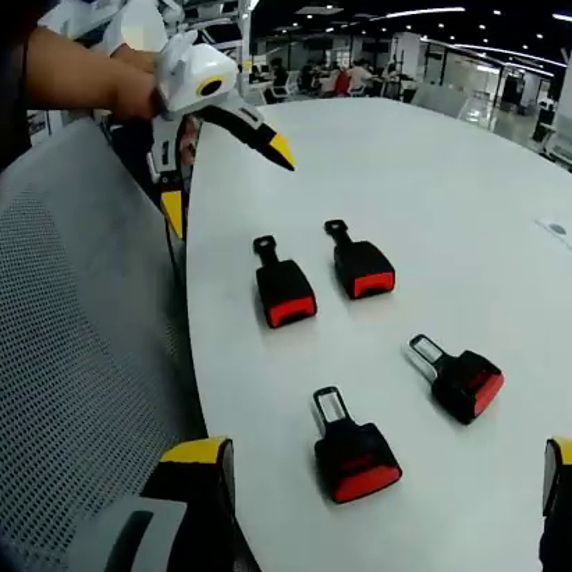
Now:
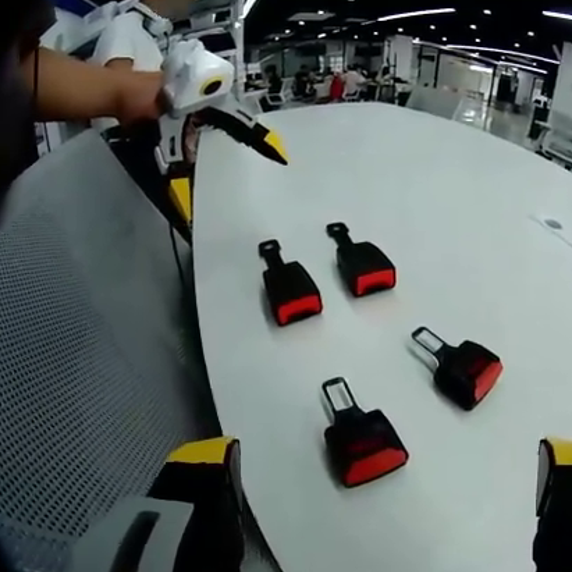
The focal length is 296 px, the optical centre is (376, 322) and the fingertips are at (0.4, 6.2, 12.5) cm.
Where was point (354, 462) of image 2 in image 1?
[345, 478]
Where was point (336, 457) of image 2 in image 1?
[326, 472]
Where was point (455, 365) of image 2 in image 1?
[455, 377]
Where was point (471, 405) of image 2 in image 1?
[469, 420]
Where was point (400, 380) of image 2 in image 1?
[395, 391]
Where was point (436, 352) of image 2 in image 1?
[435, 362]
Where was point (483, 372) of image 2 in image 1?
[483, 385]
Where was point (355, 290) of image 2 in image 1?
[352, 292]
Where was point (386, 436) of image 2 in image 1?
[379, 452]
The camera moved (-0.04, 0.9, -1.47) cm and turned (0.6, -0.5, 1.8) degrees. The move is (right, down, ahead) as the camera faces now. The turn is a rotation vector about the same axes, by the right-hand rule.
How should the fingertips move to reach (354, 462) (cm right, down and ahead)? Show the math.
Match in image 1: (345, 478)
Lens distortion: too large to triangulate
Depth ≈ 19.4 cm
Right of the camera ≈ -1.5 cm
Down from the camera ≈ 10.0 cm
Offset = (right, down, depth) - fingertips = (-1.5, 10.0, 19.4) - (0.4, 6.2, 12.5) = (-1.9, 3.8, 6.9) cm
Would closing now pinch that exact spot? no
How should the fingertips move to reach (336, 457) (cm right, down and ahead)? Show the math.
Match in image 1: (326, 472)
Lens distortion: too large to triangulate
Depth ≈ 19.9 cm
Right of the camera ≈ -2.9 cm
Down from the camera ≈ 9.9 cm
Offset = (right, down, depth) - fingertips = (-2.9, 9.9, 19.9) - (0.4, 6.2, 12.5) = (-3.3, 3.7, 7.4) cm
Would closing now pinch that exact spot? no
